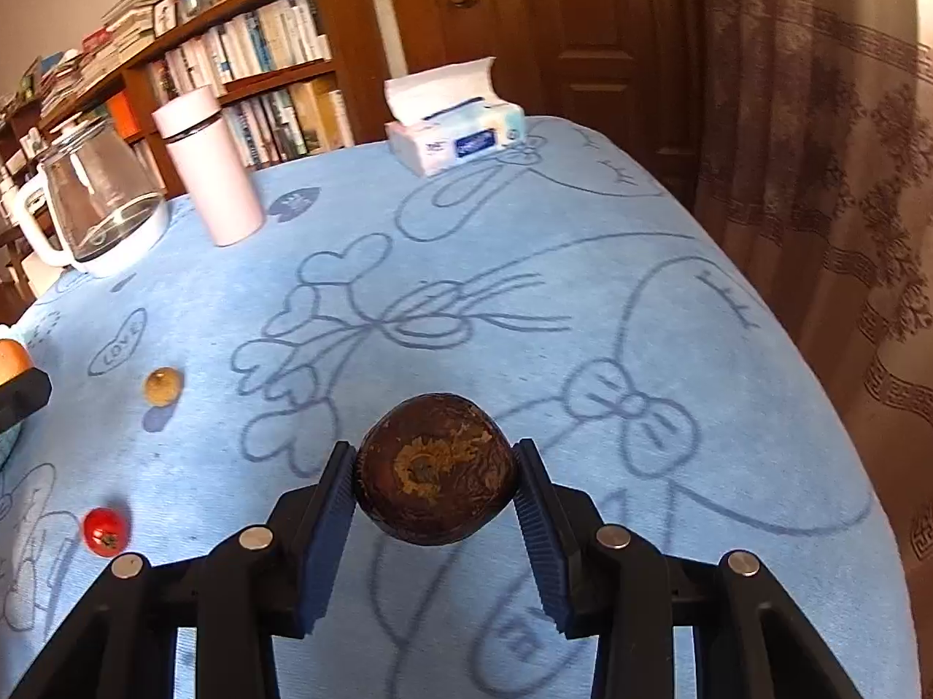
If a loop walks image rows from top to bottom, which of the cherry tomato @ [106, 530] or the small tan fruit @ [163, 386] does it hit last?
the cherry tomato
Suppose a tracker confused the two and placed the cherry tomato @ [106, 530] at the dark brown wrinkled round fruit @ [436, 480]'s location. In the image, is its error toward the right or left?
right
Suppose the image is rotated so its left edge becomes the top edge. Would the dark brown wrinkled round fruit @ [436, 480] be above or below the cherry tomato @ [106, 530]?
below
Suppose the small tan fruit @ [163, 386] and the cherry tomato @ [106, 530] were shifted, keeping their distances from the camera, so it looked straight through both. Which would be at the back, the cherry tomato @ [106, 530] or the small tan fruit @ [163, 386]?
the small tan fruit
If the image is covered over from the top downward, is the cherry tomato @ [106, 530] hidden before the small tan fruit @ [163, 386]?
no
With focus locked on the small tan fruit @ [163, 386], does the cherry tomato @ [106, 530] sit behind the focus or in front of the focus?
in front of the focus
